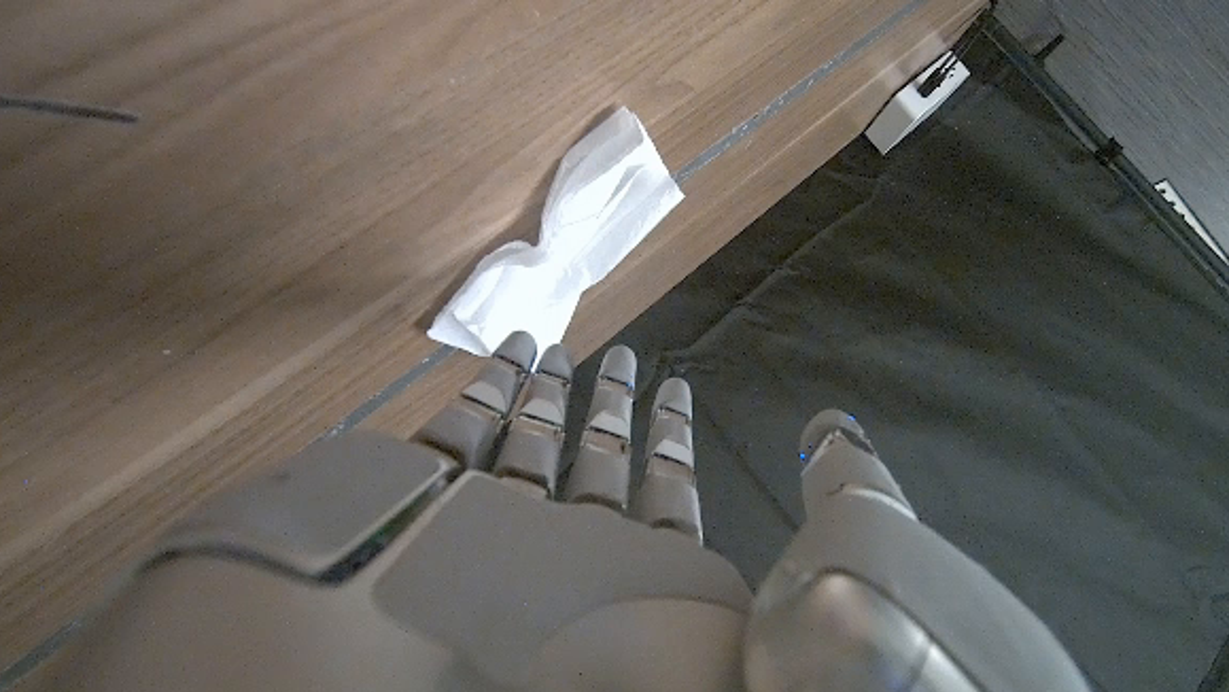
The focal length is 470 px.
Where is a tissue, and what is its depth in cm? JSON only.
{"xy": [569, 213], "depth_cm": 22.4}
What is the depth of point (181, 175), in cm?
11.1
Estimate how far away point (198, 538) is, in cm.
5.2
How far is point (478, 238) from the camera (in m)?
0.218
